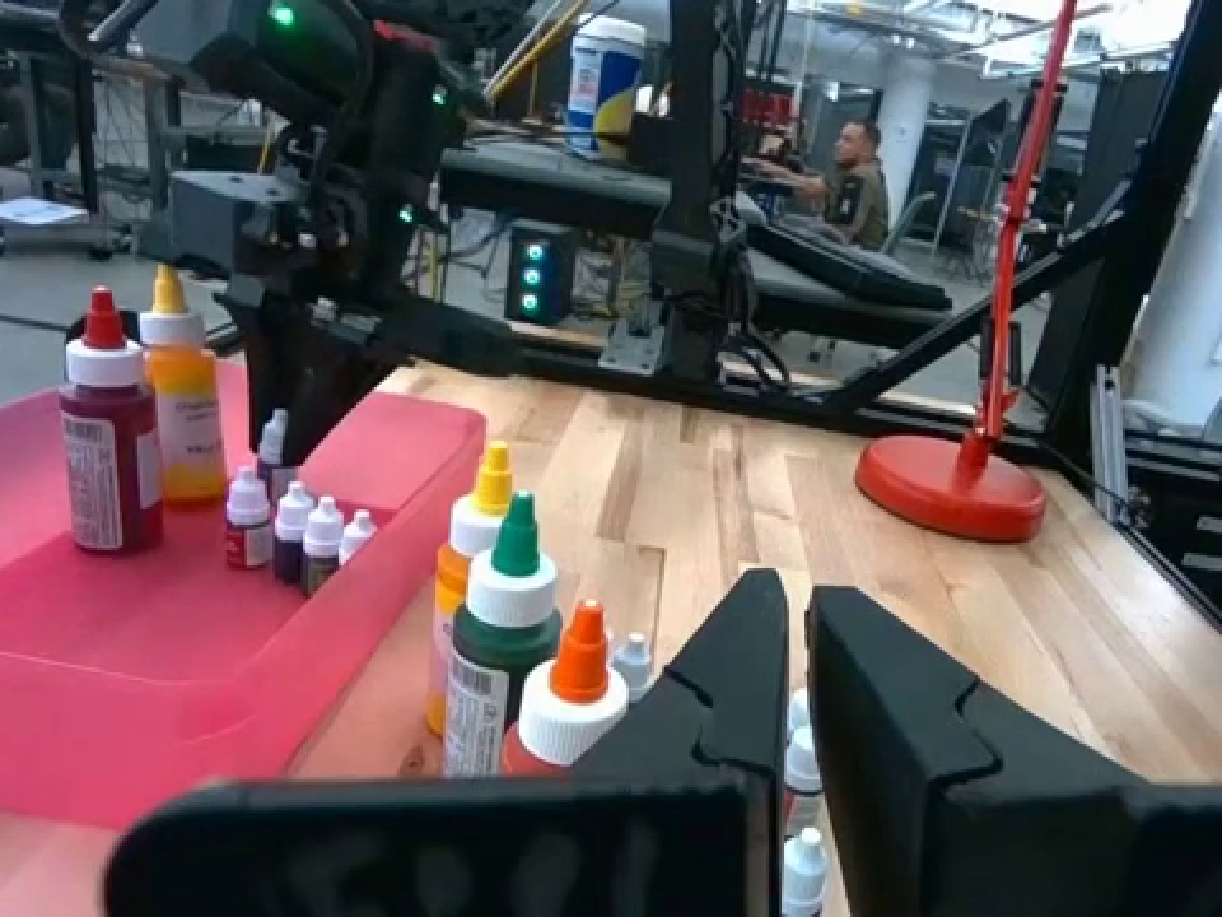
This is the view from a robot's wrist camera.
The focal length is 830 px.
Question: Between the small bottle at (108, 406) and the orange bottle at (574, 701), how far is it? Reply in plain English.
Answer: ~298 millimeters

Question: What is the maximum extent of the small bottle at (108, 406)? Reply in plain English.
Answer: It comes to about 122 millimeters.

